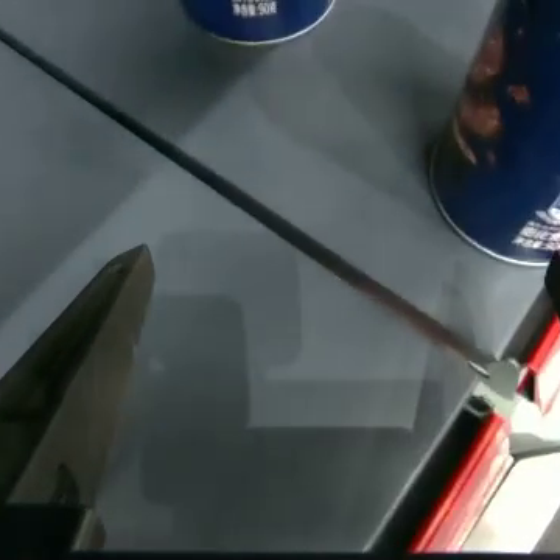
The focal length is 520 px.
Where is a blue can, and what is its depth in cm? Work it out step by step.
Position in the image: (248, 22)
Endpoints: (195, 22), (318, 22)
Size in pixels = 318 - 195 = 123 px
Real size ≈ 4.9 cm
Distance from the camera = focal length × real size / size in pixels = 520 × 4.9 / 123 = 20.7 cm
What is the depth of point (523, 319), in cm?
16.8
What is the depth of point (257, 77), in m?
0.202
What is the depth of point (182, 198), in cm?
18.3
